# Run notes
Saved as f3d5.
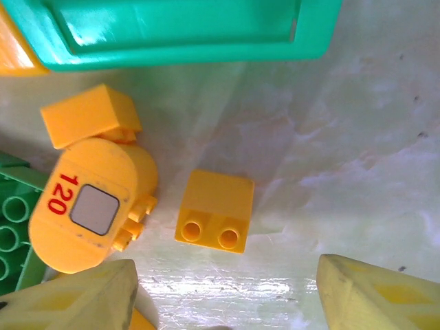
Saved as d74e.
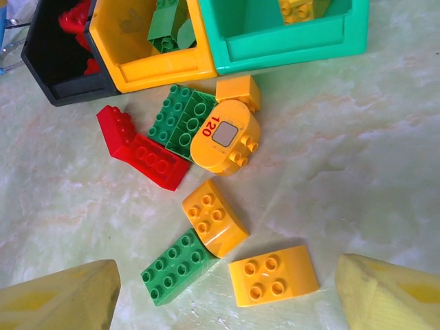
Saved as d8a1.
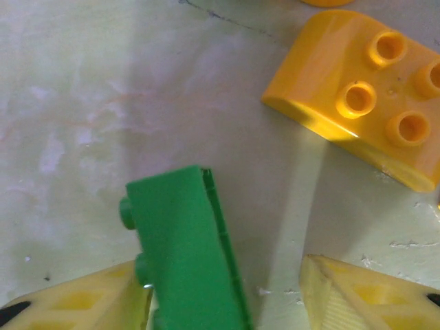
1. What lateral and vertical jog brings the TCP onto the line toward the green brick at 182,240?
Left 1.1 cm, up 2.8 cm.
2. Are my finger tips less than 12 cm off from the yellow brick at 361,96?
Yep.
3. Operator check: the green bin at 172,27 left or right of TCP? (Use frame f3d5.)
Left.
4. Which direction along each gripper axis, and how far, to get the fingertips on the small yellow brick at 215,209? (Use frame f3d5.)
Left 0.5 cm, up 0.1 cm, forward 3.6 cm.
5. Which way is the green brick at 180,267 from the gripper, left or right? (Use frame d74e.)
Left.
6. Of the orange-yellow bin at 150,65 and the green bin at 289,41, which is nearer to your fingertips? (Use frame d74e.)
The green bin.
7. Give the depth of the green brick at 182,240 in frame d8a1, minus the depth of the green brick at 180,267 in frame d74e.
-15.2 cm.
